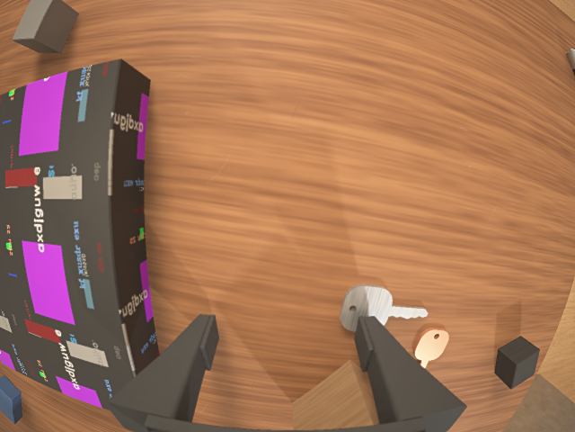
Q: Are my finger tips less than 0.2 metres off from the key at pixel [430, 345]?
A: Yep
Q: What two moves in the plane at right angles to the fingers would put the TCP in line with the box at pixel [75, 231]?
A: Left 0.098 metres; up 0.063 metres
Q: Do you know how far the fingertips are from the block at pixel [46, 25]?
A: 0.235 metres
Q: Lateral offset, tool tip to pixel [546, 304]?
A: Right 0.208 metres
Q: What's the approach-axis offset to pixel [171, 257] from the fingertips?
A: 0.012 metres
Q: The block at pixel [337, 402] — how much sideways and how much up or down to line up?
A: Right 0.027 metres; down 0.031 metres
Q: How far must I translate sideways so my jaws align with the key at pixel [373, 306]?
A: Right 0.047 metres
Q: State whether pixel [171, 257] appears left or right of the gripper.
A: Left
